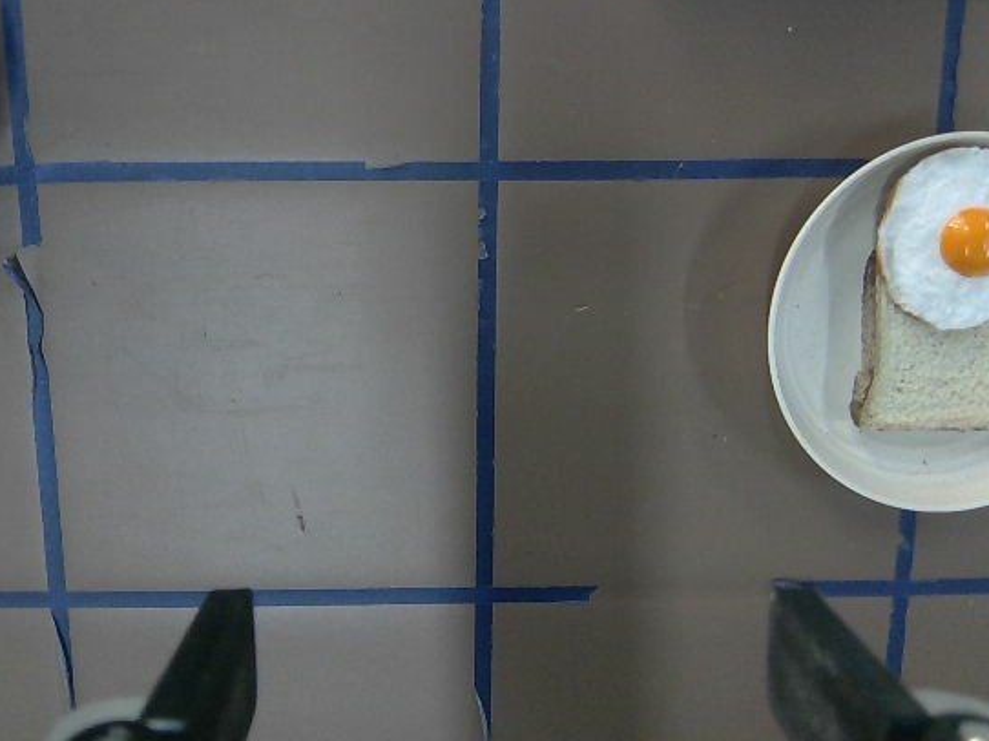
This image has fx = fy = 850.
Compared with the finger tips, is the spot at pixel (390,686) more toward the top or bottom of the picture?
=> Bottom.
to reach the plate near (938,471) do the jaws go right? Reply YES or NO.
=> YES.
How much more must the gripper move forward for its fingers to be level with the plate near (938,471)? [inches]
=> Roughly 11.8 inches.
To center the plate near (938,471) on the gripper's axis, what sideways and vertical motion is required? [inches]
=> Right 10.2 inches, down 2.7 inches.
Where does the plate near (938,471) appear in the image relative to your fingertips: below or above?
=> Above.
